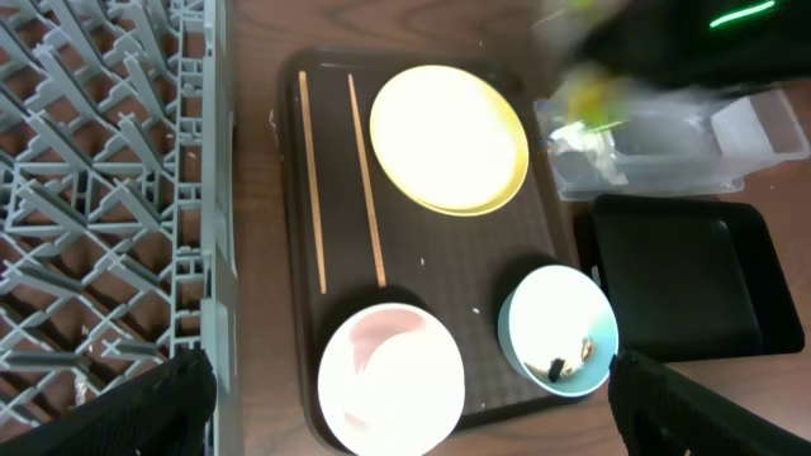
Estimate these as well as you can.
the white bowl at pixel <393, 371> distance (gripper tips) (millimeters)	289
the dark brown tray at pixel <479, 252> distance from fingertips (millimeters)	347
the round yellow plate at pixel <446, 131> distance (gripper tips) (millimeters)	404
